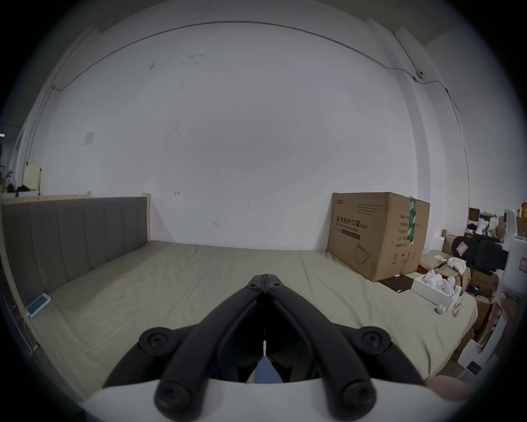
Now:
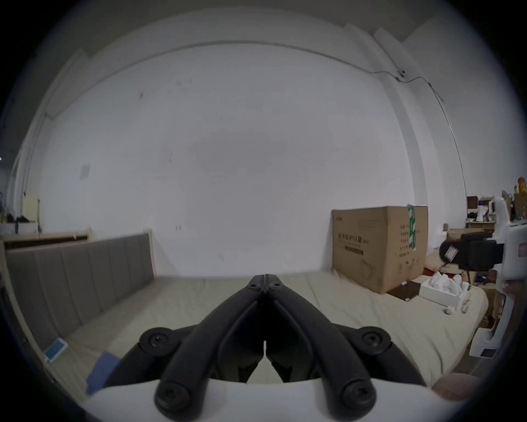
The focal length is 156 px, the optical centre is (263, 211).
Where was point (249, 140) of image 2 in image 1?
[258, 113]
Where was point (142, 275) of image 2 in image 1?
[136, 237]
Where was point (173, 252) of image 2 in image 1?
[170, 218]
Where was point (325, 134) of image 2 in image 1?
[335, 117]
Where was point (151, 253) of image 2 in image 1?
[148, 217]
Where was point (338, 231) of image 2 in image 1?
[337, 214]
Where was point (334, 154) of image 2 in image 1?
[342, 137]
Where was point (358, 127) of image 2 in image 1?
[369, 116]
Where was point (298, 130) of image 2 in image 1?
[309, 109]
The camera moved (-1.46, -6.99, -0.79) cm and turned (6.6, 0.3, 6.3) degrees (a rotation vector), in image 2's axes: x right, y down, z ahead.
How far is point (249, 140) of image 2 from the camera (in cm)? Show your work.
In image 1: (258, 113)
Lens distortion: too large to triangulate
Depth ~ 119.6 cm
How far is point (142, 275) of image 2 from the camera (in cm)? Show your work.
In image 1: (136, 237)
Lens distortion: too large to triangulate
Depth ~ 83.6 cm
